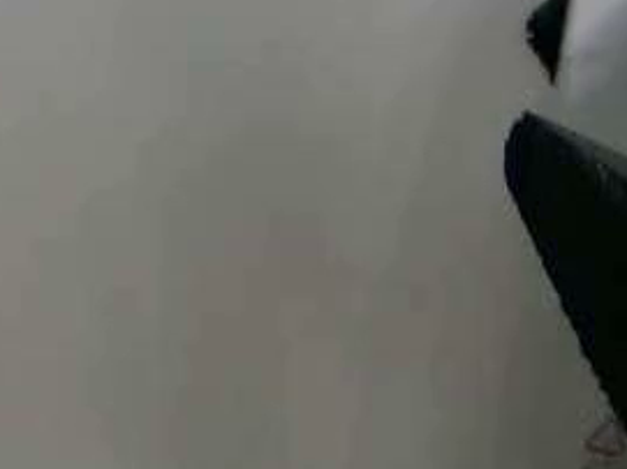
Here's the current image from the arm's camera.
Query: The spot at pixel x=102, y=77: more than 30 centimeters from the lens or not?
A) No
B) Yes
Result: B)
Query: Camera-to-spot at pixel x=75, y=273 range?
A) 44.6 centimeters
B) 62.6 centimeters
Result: A)
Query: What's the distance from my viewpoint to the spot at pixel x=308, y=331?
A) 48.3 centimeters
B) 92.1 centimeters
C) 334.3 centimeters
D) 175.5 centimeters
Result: A)
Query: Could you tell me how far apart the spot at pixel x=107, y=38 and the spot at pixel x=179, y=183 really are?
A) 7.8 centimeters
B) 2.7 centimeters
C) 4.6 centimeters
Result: A)
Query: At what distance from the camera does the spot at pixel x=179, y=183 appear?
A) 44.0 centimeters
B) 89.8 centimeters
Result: A)
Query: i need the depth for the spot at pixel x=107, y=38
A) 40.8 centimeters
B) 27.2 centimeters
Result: A)
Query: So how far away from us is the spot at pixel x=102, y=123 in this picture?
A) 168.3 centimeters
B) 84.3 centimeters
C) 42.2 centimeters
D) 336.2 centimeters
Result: C)
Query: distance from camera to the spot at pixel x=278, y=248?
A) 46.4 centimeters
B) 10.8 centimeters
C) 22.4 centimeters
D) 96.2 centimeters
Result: A)
